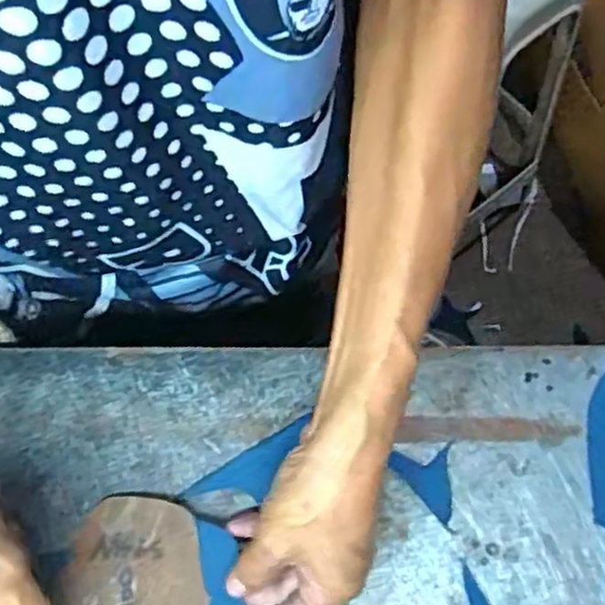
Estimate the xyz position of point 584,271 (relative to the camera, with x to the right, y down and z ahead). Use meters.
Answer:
(0.597, -0.063, 1.507)

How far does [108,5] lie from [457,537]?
34.4 cm

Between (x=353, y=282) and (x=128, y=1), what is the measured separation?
164 mm

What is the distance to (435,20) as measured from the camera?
1.063 ft

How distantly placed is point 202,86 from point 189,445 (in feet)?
0.75

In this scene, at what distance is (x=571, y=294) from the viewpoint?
1506mm

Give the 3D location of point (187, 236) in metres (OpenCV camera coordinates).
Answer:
(-0.064, -0.036, 0.406)

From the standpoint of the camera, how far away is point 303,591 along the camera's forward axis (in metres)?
0.37

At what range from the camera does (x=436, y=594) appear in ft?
1.38

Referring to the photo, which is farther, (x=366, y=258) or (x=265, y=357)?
(x=265, y=357)

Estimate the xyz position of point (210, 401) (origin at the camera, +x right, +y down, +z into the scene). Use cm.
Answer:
(-5.8, 6.4, 45.3)

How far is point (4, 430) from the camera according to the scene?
1.460 feet

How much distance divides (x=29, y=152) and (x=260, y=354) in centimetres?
20.3

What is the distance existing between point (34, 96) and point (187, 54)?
0.06 meters

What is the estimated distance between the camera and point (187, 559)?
411 mm

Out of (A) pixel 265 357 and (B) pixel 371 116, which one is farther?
(A) pixel 265 357

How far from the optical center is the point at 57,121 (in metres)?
0.28

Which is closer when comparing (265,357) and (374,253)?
(374,253)

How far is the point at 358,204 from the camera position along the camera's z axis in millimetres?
361

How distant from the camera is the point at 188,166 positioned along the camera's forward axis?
0.36 metres
